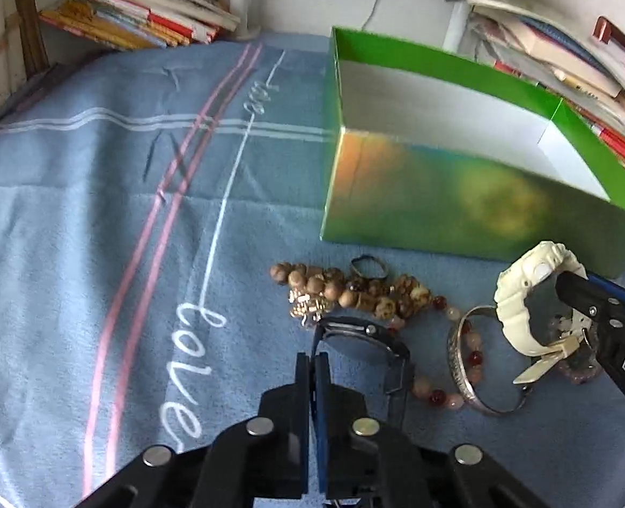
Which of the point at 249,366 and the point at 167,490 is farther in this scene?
the point at 249,366

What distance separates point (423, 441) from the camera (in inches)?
4.93

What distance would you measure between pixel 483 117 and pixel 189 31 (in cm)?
39.1

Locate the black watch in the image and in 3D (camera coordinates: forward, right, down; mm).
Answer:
(358, 337), at (124, 18, 32)

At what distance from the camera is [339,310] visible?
15.4cm

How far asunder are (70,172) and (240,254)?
0.171 metres

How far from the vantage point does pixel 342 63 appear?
27.7 cm

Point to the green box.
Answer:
[443,206]

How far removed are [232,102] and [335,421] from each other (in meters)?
0.285

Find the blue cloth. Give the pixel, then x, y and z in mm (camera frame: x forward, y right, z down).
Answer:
(41, 270), at (154, -168, 7)

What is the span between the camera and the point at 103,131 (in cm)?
23.5

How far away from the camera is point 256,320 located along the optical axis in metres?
0.154

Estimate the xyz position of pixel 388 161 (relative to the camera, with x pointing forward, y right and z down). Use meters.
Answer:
(0.139, 0.033, -0.041)

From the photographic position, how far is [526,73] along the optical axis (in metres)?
0.292

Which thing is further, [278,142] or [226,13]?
[226,13]

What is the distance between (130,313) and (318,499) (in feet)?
0.406

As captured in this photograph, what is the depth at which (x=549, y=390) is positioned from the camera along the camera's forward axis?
0.468 ft

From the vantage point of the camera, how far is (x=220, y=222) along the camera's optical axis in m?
0.189

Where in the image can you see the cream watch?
(532, 302)

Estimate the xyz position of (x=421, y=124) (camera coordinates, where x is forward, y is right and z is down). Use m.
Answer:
(0.286, 0.103, -0.124)

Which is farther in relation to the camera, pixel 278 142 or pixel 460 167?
pixel 278 142
